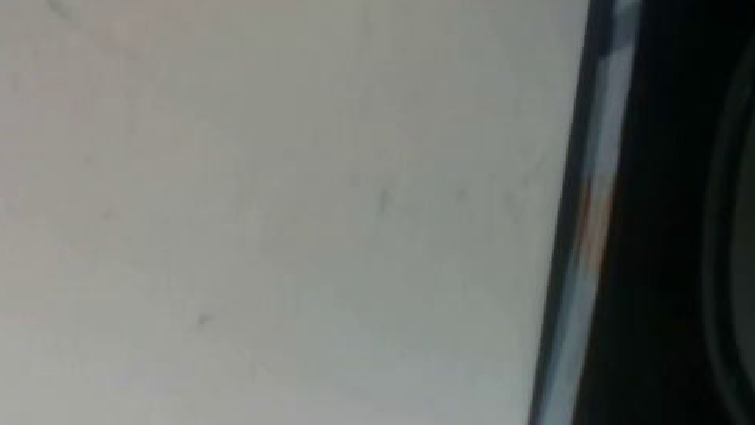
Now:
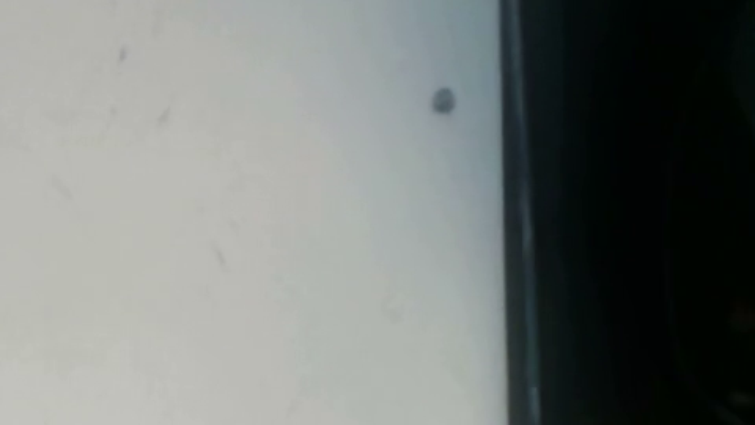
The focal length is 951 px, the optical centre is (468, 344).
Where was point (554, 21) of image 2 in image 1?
out of view
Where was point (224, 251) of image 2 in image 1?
out of view
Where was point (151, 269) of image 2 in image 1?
out of view
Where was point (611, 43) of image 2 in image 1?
out of view
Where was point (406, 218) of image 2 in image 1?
out of view
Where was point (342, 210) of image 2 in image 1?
out of view
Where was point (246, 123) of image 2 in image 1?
out of view
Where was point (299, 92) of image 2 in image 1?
out of view
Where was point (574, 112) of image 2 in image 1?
out of view
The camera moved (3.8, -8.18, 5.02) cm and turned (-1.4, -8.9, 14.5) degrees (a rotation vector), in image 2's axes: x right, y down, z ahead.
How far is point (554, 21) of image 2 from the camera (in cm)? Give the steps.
Match in image 1: out of view, so can't triangulate
Depth ≈ 13.3 cm
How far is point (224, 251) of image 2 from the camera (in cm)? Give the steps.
Match in image 1: out of view, so can't triangulate
Depth ≈ 14.7 cm
